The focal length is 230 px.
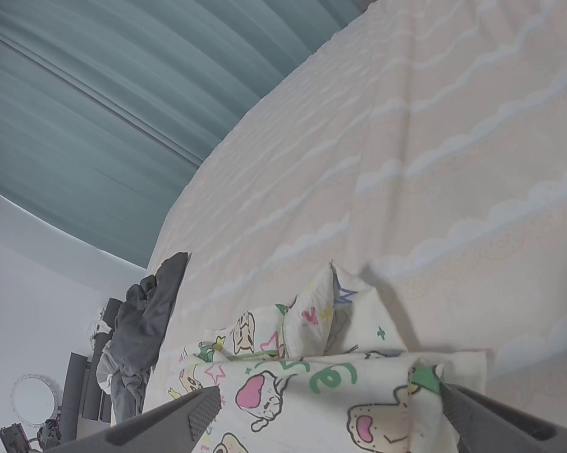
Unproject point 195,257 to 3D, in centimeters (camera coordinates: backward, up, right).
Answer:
(-51.0, -6.4, -19.6)

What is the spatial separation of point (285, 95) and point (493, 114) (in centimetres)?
69.9

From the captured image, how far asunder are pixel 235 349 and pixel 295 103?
1.869 ft

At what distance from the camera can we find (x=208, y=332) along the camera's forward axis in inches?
11.03

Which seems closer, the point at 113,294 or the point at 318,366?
the point at 318,366

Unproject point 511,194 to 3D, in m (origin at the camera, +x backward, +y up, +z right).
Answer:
(-0.103, 0.027, 0.136)

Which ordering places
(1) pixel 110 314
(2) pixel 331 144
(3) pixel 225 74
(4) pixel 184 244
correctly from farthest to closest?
(1) pixel 110 314 → (3) pixel 225 74 → (4) pixel 184 244 → (2) pixel 331 144

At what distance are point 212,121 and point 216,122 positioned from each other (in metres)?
0.027

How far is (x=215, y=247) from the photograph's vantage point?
1.439 feet

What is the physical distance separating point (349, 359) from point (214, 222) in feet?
1.569

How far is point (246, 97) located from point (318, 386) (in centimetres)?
159.3

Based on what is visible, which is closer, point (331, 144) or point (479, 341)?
point (479, 341)

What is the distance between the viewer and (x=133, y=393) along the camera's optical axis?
40.3cm

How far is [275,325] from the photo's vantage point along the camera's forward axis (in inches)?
6.38

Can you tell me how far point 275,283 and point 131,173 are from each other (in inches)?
76.70

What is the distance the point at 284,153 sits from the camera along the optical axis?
0.412 meters

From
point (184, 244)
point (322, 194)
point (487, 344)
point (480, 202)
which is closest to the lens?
point (487, 344)

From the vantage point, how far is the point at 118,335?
48.0 centimetres

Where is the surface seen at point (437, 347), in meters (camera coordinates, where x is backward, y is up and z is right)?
(-0.095, -0.062, 0.081)

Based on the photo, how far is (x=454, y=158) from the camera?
14.6 centimetres

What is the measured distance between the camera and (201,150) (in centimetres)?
165.0

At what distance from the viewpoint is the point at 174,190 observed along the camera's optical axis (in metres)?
1.852

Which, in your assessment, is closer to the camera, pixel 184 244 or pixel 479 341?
pixel 479 341
